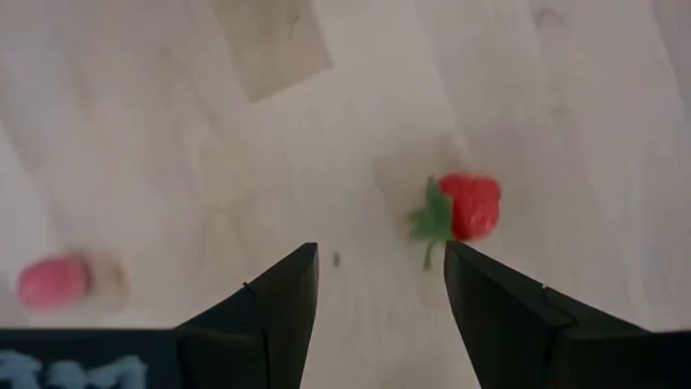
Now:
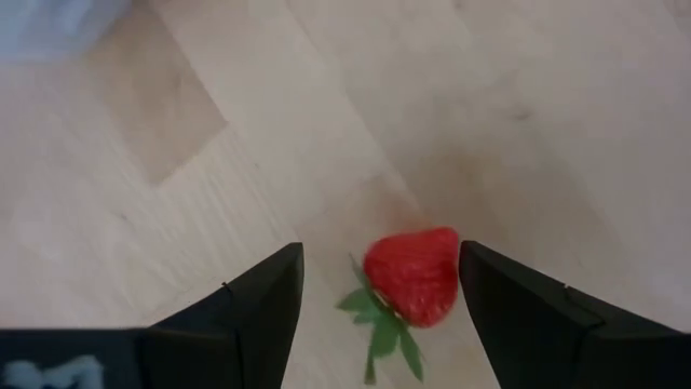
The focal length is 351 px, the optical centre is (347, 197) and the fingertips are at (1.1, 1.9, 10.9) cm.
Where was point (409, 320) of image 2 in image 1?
[463, 233]
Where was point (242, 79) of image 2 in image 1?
[354, 32]
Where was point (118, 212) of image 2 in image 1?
[211, 116]
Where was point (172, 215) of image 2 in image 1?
[263, 128]
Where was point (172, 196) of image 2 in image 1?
[266, 113]
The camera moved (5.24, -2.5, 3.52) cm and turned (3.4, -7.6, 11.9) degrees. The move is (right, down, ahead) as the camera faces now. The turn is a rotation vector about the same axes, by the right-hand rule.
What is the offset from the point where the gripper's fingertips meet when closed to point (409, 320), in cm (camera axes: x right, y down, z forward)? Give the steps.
Same point in image 1: (463, 233)
Lens distortion: small
Corrected for the turn = (463, 233) rotated by (-3.4, 7.6, -11.9) degrees = (526, 225)
Disparity in x = 526 - 409 = 117 px
Pixels from centre = 526 - 347 = 179 px
Depth = (focal length · move right - pixels from centre · move ahead) / disparity = (351 · 5.24 - 179 · 3.52) / 117 = (1839.24 - 630.08) / 117 = 1209.16 / 117 = 10.3 cm
Right of the camera = (x - centre x) · depth / focal length = (409 - 347) · 10.3 / 351 = 1.8 cm
Down from the camera = (y - centre y) · depth / focal length = (320 - 197) · 10.3 / 351 = 3.6 cm
From the fingertips = (right, down, depth) - fingertips = (1.8, 3.6, 10.3) - (1.1, 1.9, 10.9) = (0.7, 1.7, -0.6) cm
Between the fingers? maybe
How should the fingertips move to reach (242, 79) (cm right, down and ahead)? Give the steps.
Same point in image 1: (354, 32)
Lens distortion: small
Corrected for the turn = (354, 32) rotated by (-3.4, 7.6, -11.9) degrees = (368, 53)
Disparity in x = 368 - 242 = 126 px
Pixels from centre = 368 - 347 = 21 px
Depth = (focal length · move right - pixels from centre · move ahead) / disparity = (351 · 5.24 - 21 · 3.52) / 126 = (1839.24 - 73.92) / 126 = 1765.32 / 126 = 14.0 cm
Right of the camera = (x - centre x) · depth / focal length = (242 - 347) · 14.0 / 351 = -4.2 cm
Down from the camera = (y - centre y) · depth / focal length = (79 - 197) · 14.0 / 351 = -4.7 cm
From the fingertips = (right, down, depth) - fingertips = (-4.2, -4.7, 14.0) - (1.1, 1.9, 10.9) = (-5.3, -6.6, 3.1) cm
Between the fingers? no
